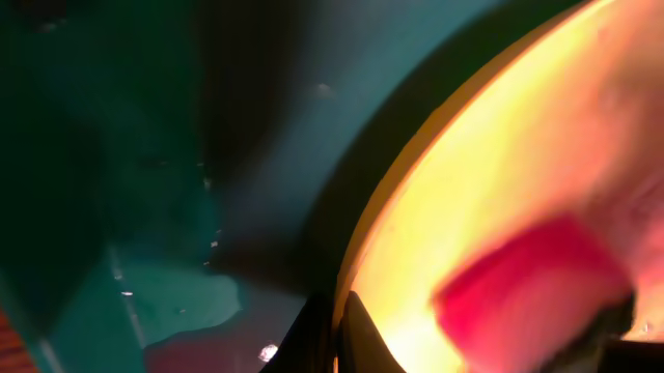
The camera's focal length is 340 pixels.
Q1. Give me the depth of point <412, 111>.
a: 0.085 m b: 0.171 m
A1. a

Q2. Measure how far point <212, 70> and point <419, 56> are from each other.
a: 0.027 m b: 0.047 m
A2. b

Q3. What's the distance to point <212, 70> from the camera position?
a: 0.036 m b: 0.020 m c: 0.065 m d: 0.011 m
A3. c

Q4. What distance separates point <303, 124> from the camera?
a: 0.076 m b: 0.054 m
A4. a

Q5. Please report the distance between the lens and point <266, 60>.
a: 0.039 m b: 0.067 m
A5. b

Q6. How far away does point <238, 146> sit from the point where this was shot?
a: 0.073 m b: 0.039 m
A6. a

